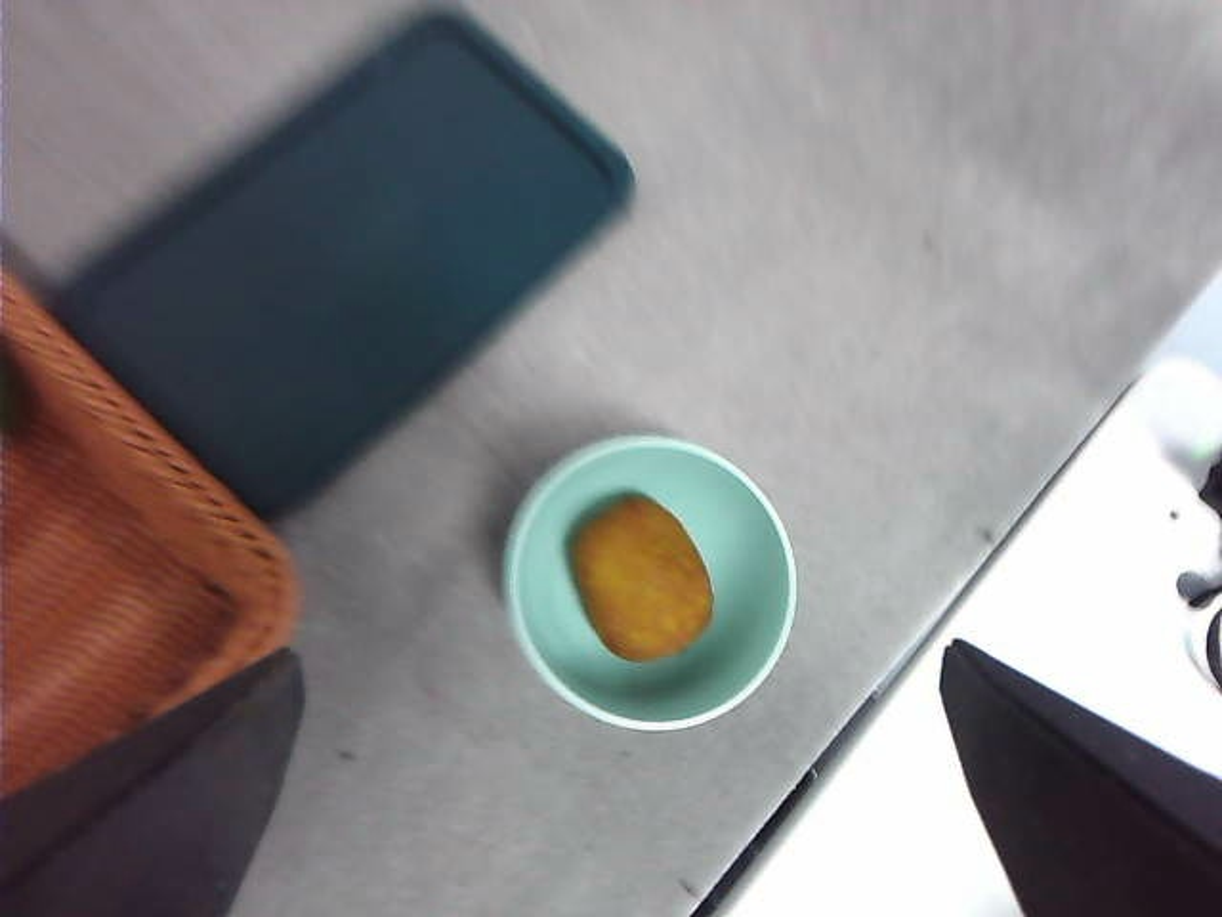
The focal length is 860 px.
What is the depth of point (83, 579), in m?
0.382
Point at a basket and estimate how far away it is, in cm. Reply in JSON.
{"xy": [146, 587], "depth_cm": 38.4}
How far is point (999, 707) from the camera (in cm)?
10.3
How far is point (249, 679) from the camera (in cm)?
10.9
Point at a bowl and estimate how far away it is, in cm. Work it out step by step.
Location: (684, 688)
Edges: (650, 436), (650, 728)
Size in pixels = 728 - 436 = 292 px
Real size ≈ 12.2 cm
Depth = focal length × real size / size in pixels = 860 × 12.2 / 292 = 35.9 cm
